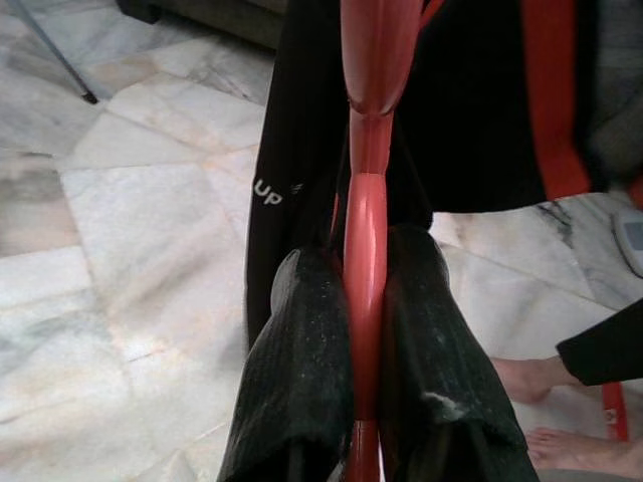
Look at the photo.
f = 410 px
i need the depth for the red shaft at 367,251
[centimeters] The red shaft at 367,251 sits about 8.0 centimeters away.
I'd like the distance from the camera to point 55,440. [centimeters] It's 68.1 centimeters away.
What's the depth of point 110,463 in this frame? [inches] It's about 26.7 inches away.
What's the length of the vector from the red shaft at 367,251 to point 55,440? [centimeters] roughly 83.1 centimeters
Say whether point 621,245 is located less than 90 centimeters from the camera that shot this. no
